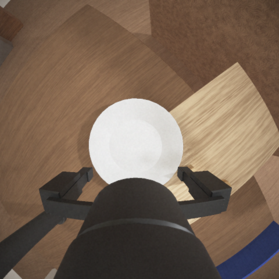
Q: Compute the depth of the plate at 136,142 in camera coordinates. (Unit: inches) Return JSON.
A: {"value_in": 15.6}
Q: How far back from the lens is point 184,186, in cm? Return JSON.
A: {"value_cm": 39.2}
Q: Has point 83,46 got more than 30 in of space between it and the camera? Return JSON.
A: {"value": false}
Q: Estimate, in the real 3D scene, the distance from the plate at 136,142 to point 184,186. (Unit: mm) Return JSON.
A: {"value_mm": 187}
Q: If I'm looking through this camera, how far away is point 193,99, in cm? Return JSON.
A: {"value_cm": 37.8}
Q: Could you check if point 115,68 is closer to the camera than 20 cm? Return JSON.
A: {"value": false}
